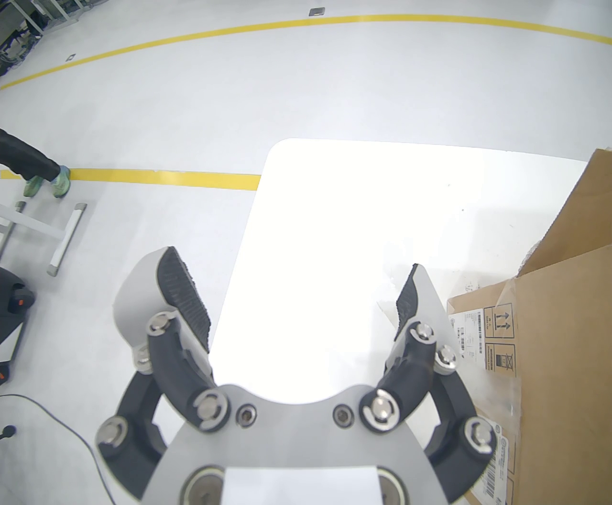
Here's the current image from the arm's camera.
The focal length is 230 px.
What depth would a depth sensor at the camera report for the point at (182, 248)? Write numbers in words.
One hundred eighteen centimetres

Estimate the camera's range to the point at (292, 362). Write numbers in words.
Thirty-six centimetres

Give me the depth of the point at (337, 463). Write numbers in words.
Five centimetres

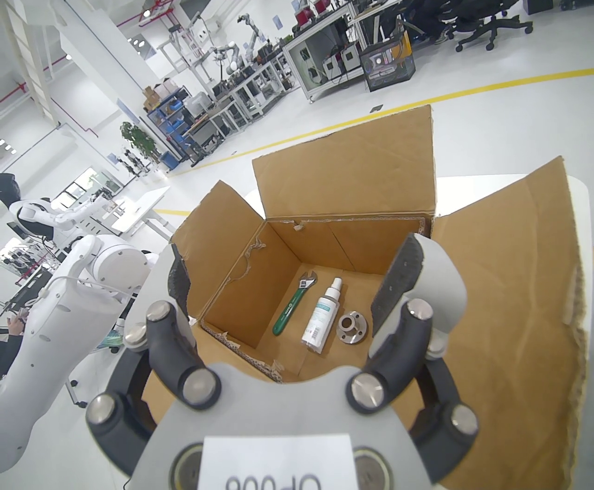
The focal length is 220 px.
What depth would a depth sensor at the camera report for the point at (60, 293)? Write numbers in words.
Thirty-one centimetres

Estimate the camera's range to the point at (299, 199). Write numbers in words.
Thirty-nine centimetres

Give me the depth of the point at (244, 168). Write numbers in words.
Three hundred ten centimetres

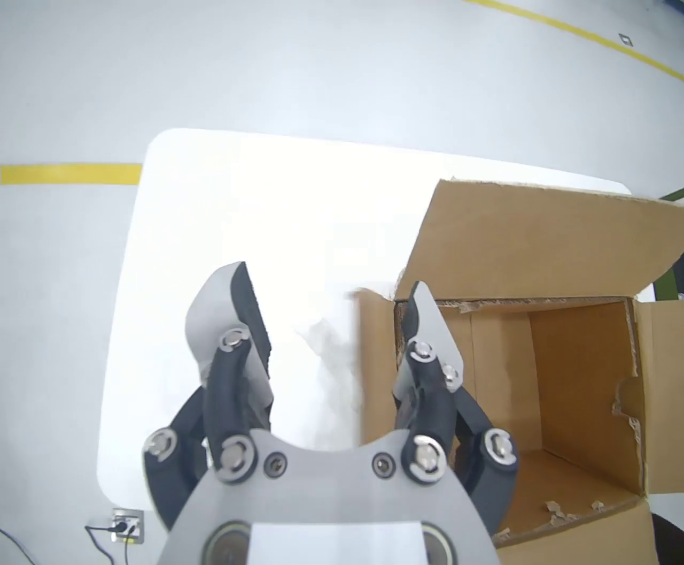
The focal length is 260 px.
What depth would a depth sensor at the camera report for the point at (564, 525)? Write numbers in words.
Twenty-two centimetres

Estimate the camera's range to the point at (144, 313). Write numbers in words.
Thirty-seven centimetres

Give me the depth of the point at (186, 307). Write numbers in words.
Thirty-eight centimetres

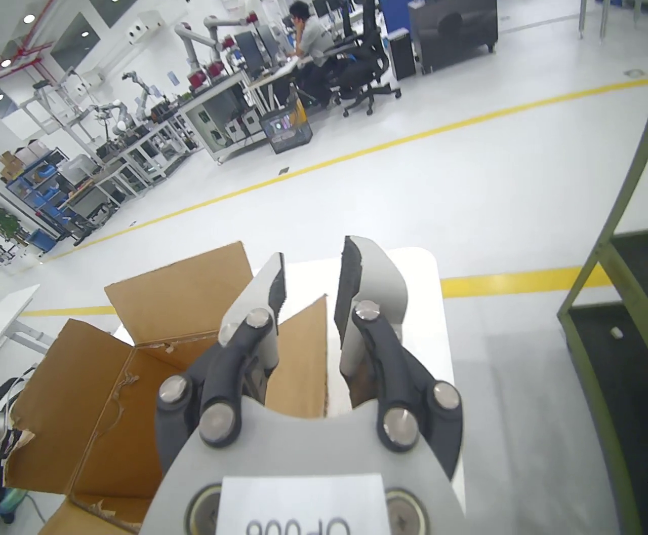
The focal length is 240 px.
What depth would a depth sensor at the camera report for the point at (296, 202)? Write numbers in words.
Two hundred centimetres

Estimate the camera's range to the point at (143, 223). Write numbers in words.
Three hundred twenty-seven centimetres

Give me the depth of the point at (518, 222). Write numbers in words.
One hundred nine centimetres

